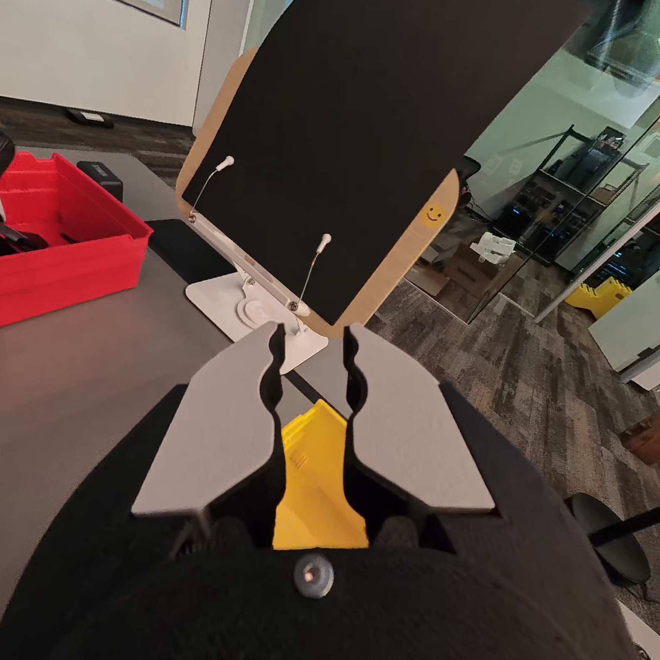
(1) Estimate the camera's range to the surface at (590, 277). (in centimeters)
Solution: 508
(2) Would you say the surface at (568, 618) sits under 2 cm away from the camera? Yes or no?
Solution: no
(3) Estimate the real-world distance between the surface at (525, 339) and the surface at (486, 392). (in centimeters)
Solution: 130
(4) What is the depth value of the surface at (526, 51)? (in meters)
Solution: 0.37
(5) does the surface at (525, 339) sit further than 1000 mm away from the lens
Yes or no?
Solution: yes
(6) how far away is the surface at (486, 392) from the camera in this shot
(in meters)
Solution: 2.13
